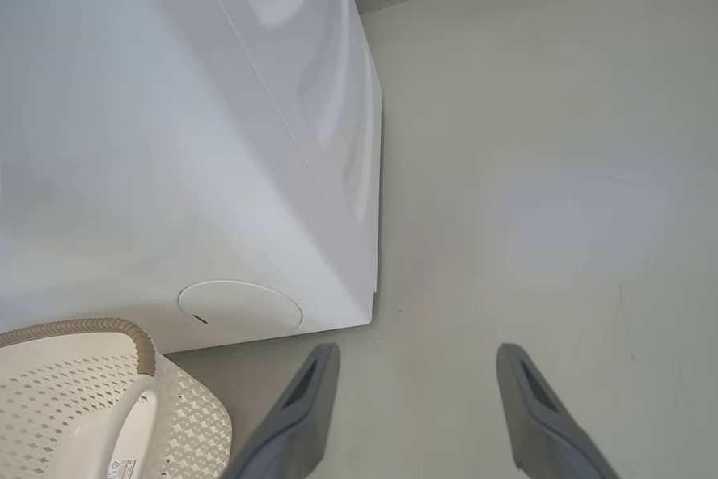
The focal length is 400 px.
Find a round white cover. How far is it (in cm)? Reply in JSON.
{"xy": [240, 306], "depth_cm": 35.3}
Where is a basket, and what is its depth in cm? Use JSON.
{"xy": [34, 438], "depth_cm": 41.3}
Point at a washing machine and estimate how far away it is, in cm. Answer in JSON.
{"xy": [131, 162], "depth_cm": 21.8}
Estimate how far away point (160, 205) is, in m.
0.247
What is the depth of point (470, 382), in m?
0.357
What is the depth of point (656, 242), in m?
0.385
